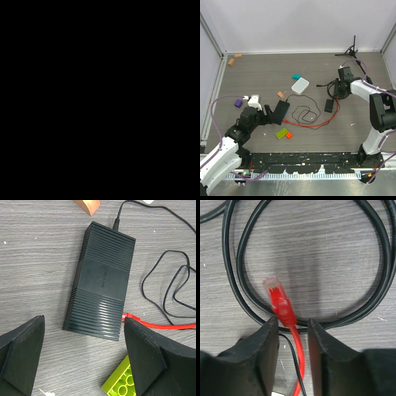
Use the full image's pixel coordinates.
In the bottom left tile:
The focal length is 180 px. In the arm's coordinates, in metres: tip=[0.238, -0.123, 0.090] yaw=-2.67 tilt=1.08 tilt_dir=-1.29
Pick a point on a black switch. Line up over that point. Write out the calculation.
Black switch: at (101, 281)
Where the gripper would land: (69, 322)
Error right in the picture ≈ 0.038 m
Error up in the picture ≈ 0.049 m
Picture right, in the arm's axes = (cos(yaw), sin(yaw)) = (cos(-2.67), sin(-2.67)) = (-0.891, -0.454)
Picture up, in the arm's axes = (-sin(yaw), cos(yaw)) = (0.454, -0.891)
Move = error right × picture right + error up × picture up = 0.038 × (-0.891, -0.454) + 0.049 × (0.454, -0.891) = (-0.012, -0.061) m
Goal = tip + move = (0.238, -0.123) + (-0.012, -0.061) = (0.226, -0.184) m
Length of the move = √((-0.012)² + (-0.061)²) = 0.062 m
Lined up before moving (within 0.02 m)? 0.062 ≥ 0.02, so no
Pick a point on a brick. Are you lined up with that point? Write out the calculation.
Brick: at (120, 383)
Where the gripper would land: (69, 322)
Error right in the picture ≈ 0.066 m
Error up in the picture ≈ -0.073 m
Picture right, in the arm's axes = (cos(yaw), sin(yaw)) = (cos(-2.67), sin(-2.67)) = (-0.891, -0.454)
Picture up, in the arm's axes = (-sin(yaw), cos(yaw)) = (0.454, -0.891)
Move = error right × picture right + error up × picture up = 0.066 × (-0.891, -0.454) + (-0.073) × (0.454, -0.891) = (-0.092, 0.035) m
Goal = tip + move = (0.238, -0.123) + (-0.092, 0.035) = (0.146, -0.088) m
Length of the move = √((-0.092)² + 0.035²) = 0.098 m
Lined up (within 0.02 m)? 0.098 ≥ 0.02, so no
